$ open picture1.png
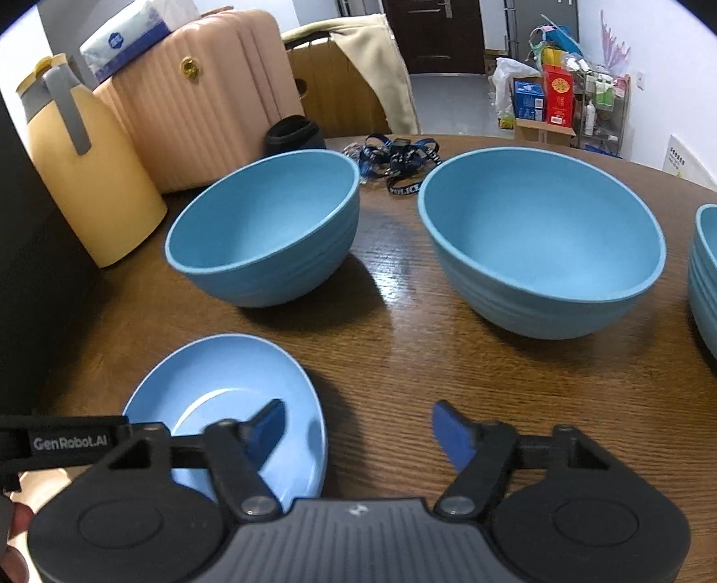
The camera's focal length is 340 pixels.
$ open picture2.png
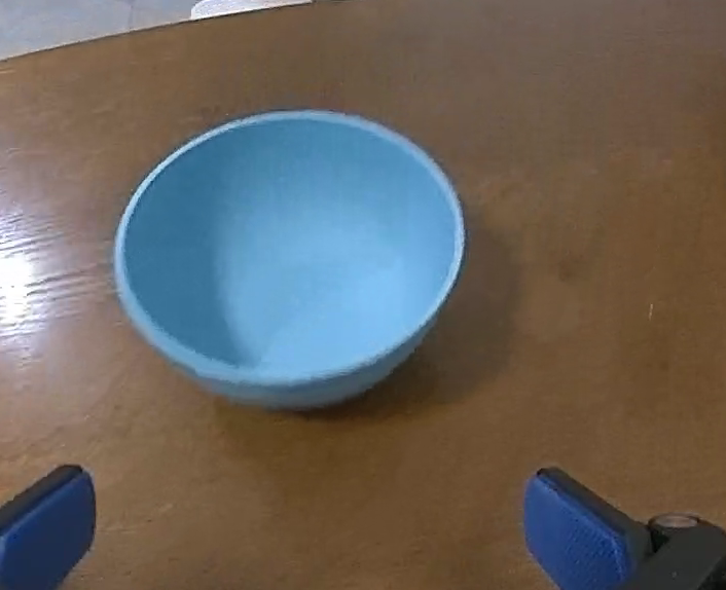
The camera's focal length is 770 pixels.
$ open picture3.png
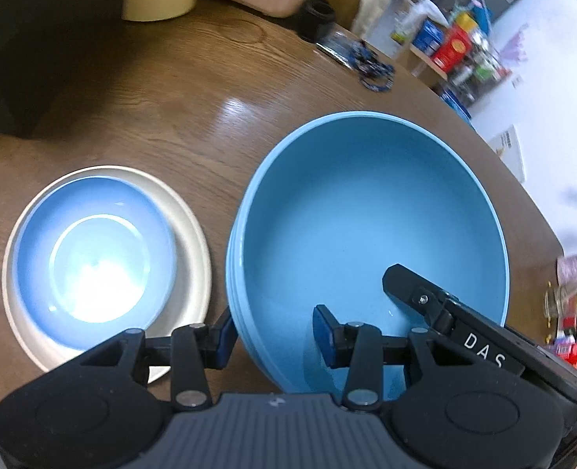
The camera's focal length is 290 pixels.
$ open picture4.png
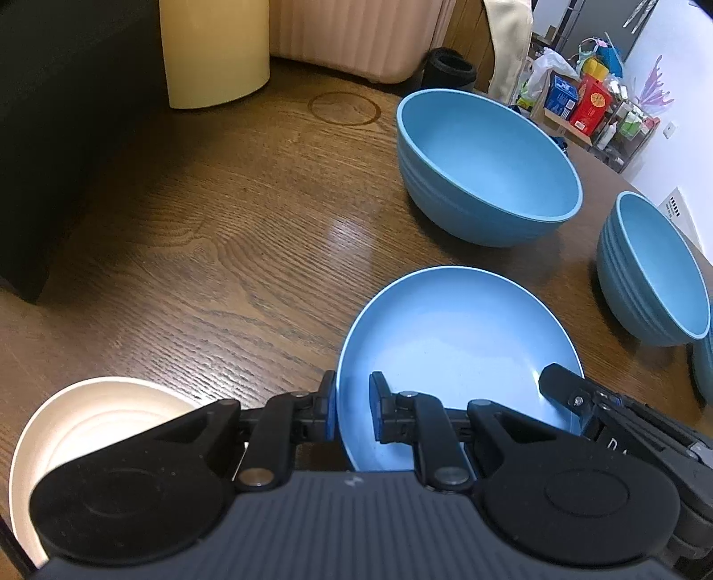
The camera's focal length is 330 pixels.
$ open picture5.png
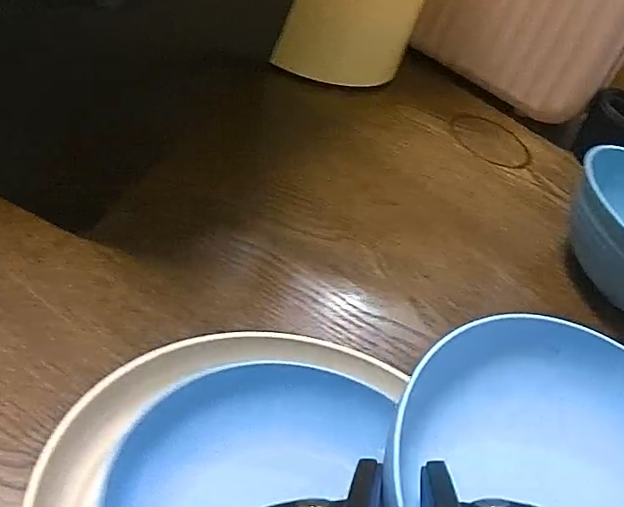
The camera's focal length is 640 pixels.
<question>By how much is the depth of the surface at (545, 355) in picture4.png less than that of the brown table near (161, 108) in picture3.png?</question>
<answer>12.0 cm</answer>
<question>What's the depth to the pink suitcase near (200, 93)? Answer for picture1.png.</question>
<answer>approximately 31.3 cm</answer>
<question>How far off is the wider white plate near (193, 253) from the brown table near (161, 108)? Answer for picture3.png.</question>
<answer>approximately 18.4 cm</answer>
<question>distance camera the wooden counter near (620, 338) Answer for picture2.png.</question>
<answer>approximately 37.5 cm</answer>
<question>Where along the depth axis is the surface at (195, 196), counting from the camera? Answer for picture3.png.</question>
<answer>approximately 27.9 cm</answer>
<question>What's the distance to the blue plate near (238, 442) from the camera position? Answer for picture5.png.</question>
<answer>approximately 24.5 cm</answer>
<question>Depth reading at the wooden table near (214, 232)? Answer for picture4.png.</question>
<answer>approximately 22.2 cm</answer>
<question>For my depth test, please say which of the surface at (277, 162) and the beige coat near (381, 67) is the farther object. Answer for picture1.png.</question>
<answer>the beige coat near (381, 67)</answer>
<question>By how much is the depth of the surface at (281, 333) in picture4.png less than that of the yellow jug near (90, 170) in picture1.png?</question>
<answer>10.1 cm</answer>
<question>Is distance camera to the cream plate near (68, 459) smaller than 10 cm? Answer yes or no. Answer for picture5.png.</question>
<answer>no</answer>
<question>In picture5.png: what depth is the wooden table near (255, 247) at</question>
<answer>approximately 35.7 cm</answer>
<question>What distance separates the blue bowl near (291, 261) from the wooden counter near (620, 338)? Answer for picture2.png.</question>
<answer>approximately 17.3 cm</answer>
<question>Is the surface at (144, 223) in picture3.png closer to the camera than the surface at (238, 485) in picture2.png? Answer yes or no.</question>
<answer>yes</answer>
